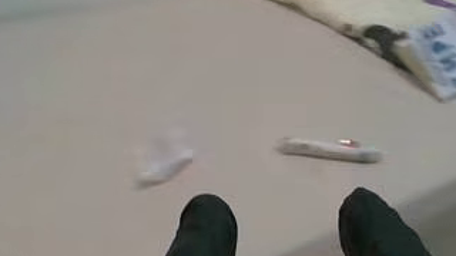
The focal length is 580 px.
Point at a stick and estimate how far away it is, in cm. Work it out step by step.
Pixel: (331, 150)
Edges: (278, 142), (380, 154)
Apparent size = √((380 - 278)² + (154 - 142)²) = 103 px
Physical size ≈ 15.6 cm
Depth = focal length × physical size / apparent size = 580 × 15.6 / 103 = 87.8 cm
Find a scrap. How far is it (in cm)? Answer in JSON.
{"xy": [164, 158], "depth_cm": 85.7}
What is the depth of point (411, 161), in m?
0.891
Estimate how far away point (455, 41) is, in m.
1.073
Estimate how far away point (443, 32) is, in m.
1.080
